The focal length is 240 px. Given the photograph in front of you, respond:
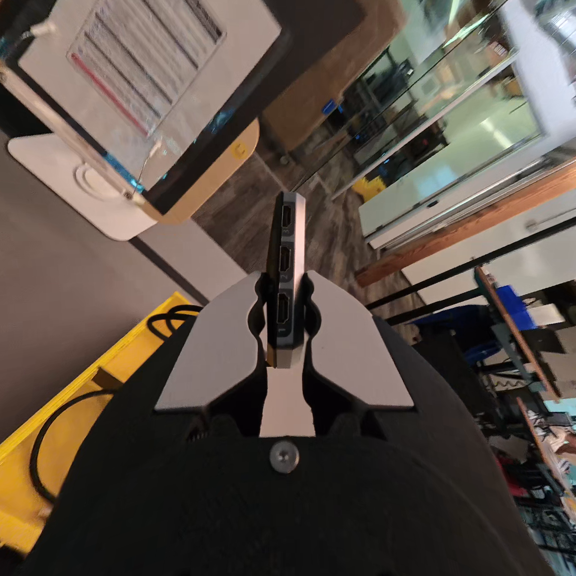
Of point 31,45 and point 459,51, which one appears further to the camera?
point 459,51

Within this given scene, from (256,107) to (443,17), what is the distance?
20.879ft

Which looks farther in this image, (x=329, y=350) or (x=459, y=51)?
(x=459, y=51)

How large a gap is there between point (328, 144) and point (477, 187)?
2.127 meters

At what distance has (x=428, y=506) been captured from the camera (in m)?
0.043

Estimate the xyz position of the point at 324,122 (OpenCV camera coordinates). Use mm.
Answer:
(669, -3054, 4469)

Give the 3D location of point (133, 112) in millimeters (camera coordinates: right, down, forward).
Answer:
(-216, -247, 339)

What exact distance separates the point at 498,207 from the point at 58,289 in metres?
3.068

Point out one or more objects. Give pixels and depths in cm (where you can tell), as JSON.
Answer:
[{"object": "bin", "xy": [103, 364]}, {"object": "HDMI switch", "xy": [286, 237], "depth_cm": 12.3}]

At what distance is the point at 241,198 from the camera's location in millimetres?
2090

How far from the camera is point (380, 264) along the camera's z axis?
2927mm

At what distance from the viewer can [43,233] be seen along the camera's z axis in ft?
1.277

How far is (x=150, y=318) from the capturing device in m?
0.363

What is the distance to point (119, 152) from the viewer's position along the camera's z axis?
0.358 m

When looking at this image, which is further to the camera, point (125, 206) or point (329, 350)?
point (125, 206)

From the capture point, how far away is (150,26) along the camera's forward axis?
30.0 centimetres

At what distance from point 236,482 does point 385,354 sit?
0.180 ft

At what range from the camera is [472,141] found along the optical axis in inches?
140.48
